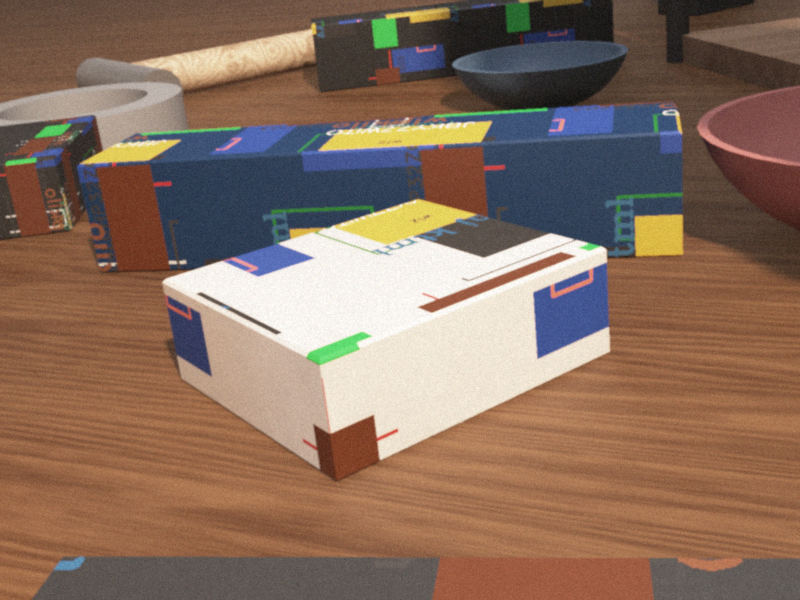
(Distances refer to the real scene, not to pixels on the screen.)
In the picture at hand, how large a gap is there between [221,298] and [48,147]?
0.209 metres

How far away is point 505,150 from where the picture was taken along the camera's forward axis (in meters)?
0.306

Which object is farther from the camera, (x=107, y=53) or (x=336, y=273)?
(x=107, y=53)

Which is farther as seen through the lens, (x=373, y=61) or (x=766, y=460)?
(x=373, y=61)

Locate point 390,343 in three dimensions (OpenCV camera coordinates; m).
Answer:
(-0.002, 0.009, 0.208)

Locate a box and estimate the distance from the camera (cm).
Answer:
[387,328], 20.9 cm

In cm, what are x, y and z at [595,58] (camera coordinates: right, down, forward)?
(10.2, -12.6, 54.5)

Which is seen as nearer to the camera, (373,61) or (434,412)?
(434,412)

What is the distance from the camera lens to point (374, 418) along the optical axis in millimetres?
211

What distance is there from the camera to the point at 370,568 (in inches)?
4.93

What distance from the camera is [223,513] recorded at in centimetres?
20.3

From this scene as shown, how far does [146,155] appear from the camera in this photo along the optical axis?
338mm

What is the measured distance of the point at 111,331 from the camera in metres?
0.300

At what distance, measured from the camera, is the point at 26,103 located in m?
0.560

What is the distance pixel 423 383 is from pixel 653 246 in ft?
0.393

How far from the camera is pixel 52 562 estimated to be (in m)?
0.193

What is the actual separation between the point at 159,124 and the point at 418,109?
0.135 meters

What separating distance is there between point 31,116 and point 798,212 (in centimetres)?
42.3
